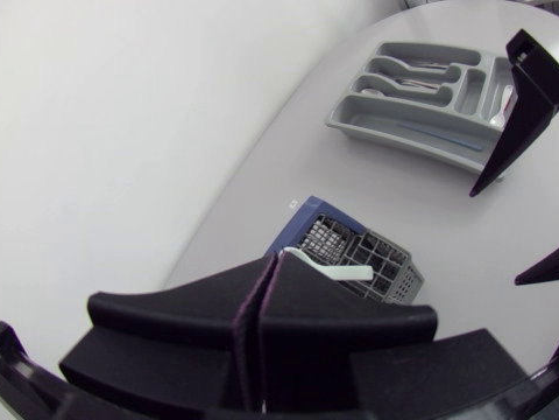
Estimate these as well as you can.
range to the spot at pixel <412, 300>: 0.315 m
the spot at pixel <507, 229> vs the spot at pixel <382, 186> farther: The spot at pixel <382, 186>
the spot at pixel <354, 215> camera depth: 0.443 m
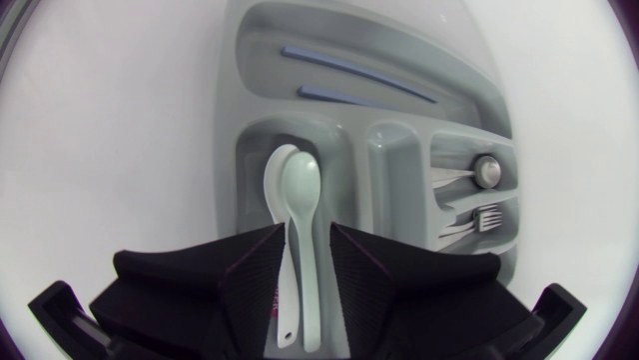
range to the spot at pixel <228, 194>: 0.091 m
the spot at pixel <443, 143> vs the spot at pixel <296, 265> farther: The spot at pixel <443, 143>
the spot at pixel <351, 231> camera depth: 0.088 m
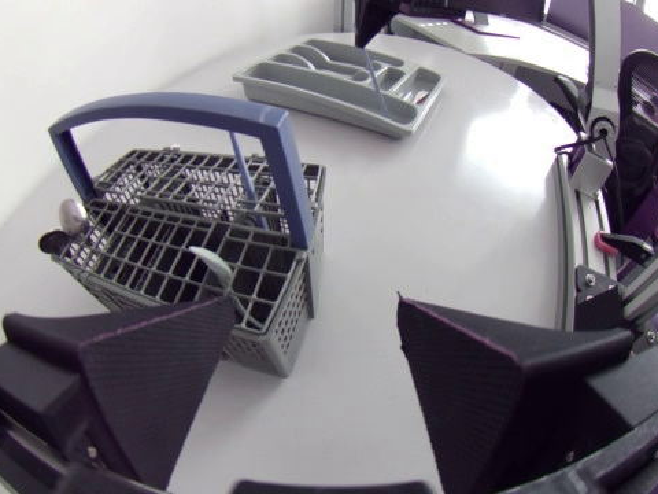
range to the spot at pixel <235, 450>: 0.219 m
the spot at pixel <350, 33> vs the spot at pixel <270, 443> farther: The spot at pixel <350, 33>
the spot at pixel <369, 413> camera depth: 0.242 m
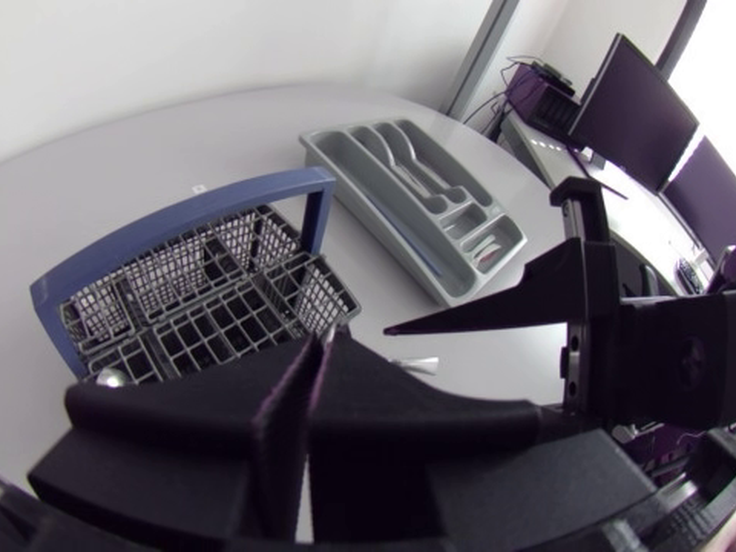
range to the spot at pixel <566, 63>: 1.573 m
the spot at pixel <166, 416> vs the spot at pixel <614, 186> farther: The spot at pixel <614, 186>
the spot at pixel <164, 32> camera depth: 0.429 m
